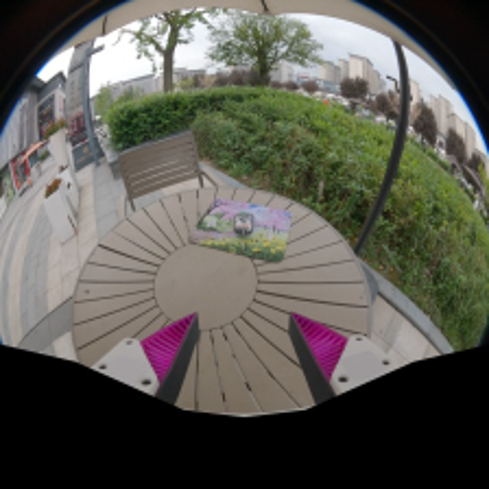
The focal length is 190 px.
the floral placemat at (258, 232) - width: 26.7 centimetres
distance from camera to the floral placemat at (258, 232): 54.4 centimetres
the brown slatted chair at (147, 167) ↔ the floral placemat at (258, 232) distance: 86.9 centimetres
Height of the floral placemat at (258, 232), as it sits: 2.7 centimetres
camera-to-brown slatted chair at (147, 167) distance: 97.1 centimetres
